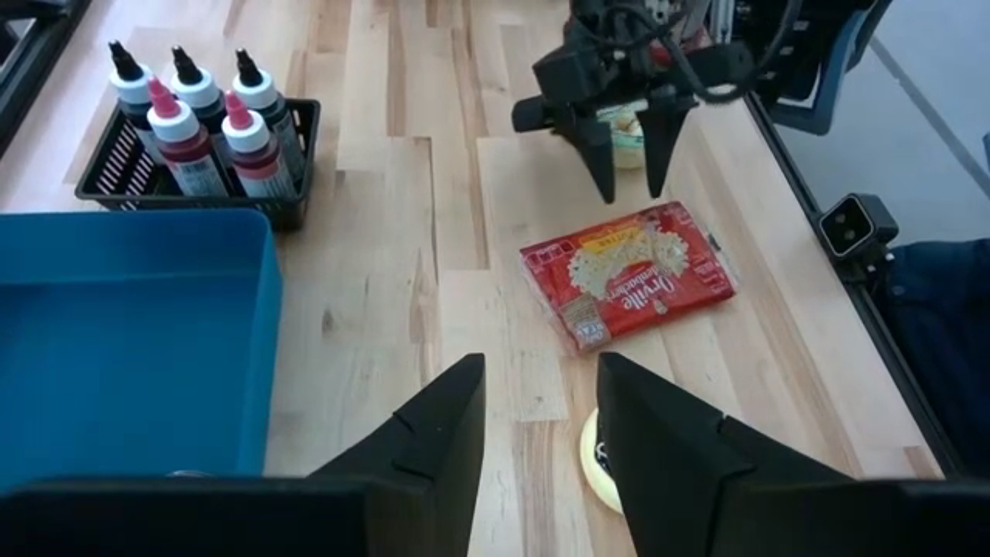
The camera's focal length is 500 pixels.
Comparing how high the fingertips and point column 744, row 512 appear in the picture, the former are higher.
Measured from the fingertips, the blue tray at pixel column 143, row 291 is 0.379 m away.
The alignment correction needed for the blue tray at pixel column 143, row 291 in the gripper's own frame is 0.276 m to the left and 0.077 m down.
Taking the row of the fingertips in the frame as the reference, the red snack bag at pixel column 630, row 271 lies above it.
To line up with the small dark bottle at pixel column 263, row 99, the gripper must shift left.
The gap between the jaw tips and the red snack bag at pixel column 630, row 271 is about 0.315 m.
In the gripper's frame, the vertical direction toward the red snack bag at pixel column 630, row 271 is down.
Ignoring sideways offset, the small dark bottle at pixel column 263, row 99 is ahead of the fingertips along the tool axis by 0.286 m.
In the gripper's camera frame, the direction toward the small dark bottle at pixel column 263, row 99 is up.
